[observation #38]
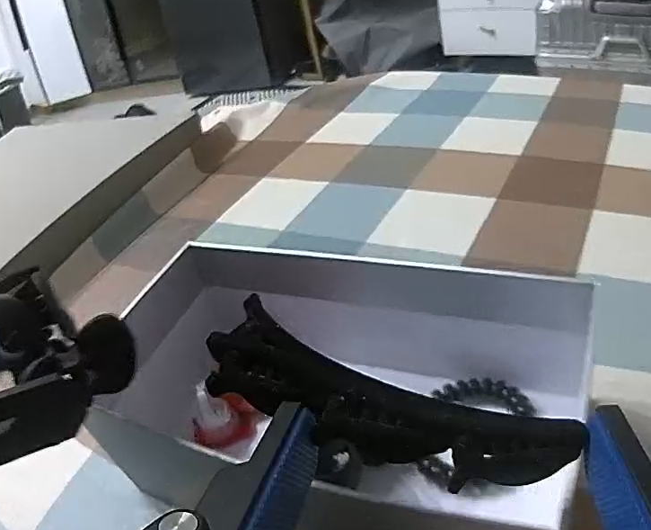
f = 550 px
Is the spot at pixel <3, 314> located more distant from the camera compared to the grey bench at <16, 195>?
No

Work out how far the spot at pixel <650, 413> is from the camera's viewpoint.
Looks like 192 millimetres.

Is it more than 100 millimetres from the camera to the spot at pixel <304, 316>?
Yes

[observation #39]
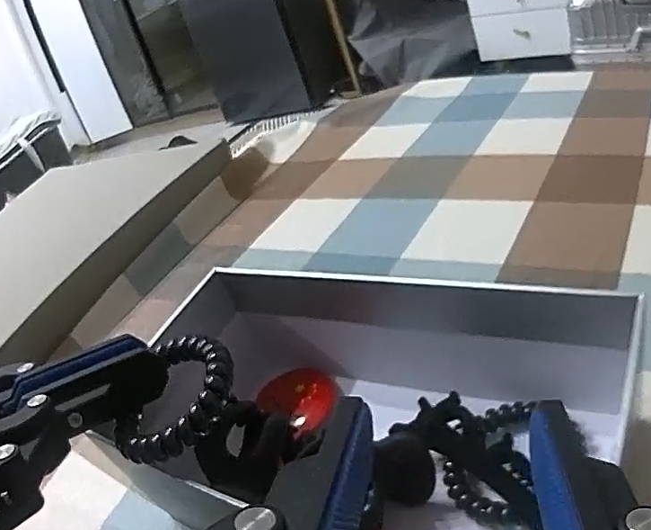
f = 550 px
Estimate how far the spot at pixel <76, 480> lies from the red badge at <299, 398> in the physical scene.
Best guess: 143 millimetres.

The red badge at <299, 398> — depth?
It's 246 millimetres away.

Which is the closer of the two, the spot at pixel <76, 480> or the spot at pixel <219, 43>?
The spot at pixel <76, 480>, it seems.

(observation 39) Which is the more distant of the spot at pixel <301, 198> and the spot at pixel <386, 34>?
The spot at pixel <386, 34> is further away.

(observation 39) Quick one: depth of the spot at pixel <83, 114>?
3031 millimetres.

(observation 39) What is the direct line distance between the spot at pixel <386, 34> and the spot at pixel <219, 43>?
roughly 704 millimetres

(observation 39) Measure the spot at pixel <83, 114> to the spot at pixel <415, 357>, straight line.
Somewhere around 3329 millimetres.

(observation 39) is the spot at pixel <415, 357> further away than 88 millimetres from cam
Yes

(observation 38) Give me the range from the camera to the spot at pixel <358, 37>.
1825 millimetres or so.

